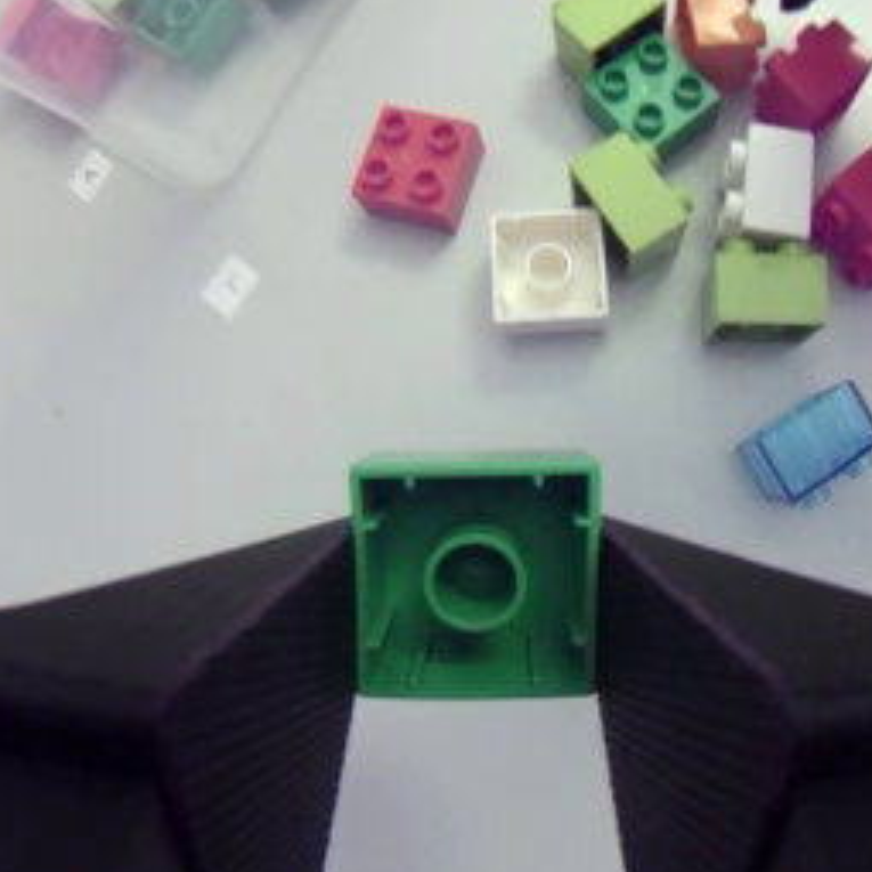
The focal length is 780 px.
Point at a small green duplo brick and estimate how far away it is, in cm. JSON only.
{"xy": [648, 94], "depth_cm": 22.2}
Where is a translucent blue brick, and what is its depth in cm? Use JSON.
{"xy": [815, 449], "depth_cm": 18.5}
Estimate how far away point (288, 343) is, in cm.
24.6
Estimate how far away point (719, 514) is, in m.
0.21
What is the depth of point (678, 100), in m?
0.22
